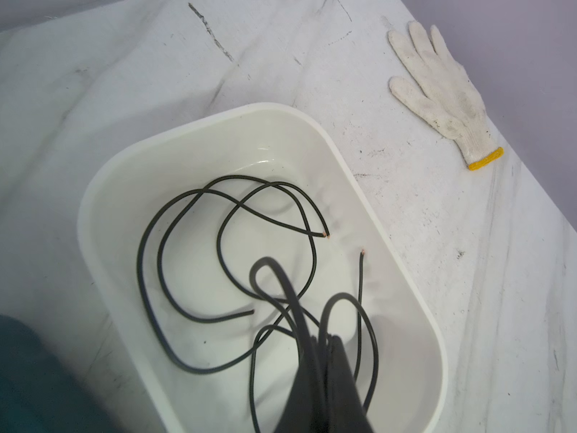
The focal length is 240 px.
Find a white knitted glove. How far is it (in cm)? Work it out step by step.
Location: (452, 107)
Endpoints: (394, 30), (484, 165)
Apparent size = √((484 − 394)² + (165 − 30)²) = 162 px
Actual size ≈ 21.1 cm
Distance from the camera = focal length × actual size ÷ apparent size = 240 × 21.1 ÷ 162 = 31.3 cm
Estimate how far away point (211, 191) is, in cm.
20.4
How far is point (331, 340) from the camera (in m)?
0.090
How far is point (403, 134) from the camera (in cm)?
30.0
